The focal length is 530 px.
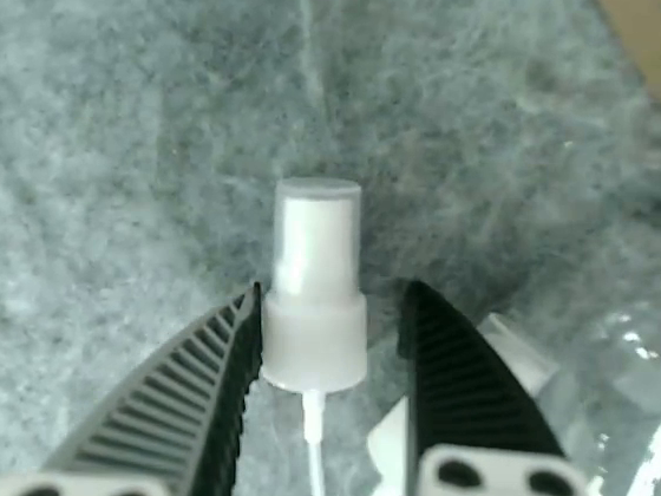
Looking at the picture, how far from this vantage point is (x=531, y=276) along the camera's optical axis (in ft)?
0.387

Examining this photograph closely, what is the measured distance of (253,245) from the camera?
120 mm

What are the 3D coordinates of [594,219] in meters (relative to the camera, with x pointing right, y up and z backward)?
(0.055, 0.006, -0.113)

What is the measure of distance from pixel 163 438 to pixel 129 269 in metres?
0.051

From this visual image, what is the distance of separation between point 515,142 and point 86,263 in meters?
0.099

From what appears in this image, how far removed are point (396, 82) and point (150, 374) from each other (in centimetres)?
7.4

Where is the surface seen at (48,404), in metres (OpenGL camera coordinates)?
(-0.073, -0.040, -0.137)

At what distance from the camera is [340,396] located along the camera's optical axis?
0.427ft

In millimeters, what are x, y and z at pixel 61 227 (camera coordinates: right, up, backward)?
(-62, 5, -122)

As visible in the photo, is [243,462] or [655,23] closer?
[655,23]

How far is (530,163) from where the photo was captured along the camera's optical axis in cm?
11.0

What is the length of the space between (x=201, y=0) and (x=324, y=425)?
0.329 feet

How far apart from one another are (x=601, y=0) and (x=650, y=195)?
0.040 m

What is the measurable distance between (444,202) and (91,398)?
0.100 meters

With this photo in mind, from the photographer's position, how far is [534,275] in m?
0.118

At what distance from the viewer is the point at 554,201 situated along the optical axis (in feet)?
0.369

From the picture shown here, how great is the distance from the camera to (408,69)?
0.349 ft

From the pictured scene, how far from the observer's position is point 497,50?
0.104 metres

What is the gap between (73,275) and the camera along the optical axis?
0.125 meters
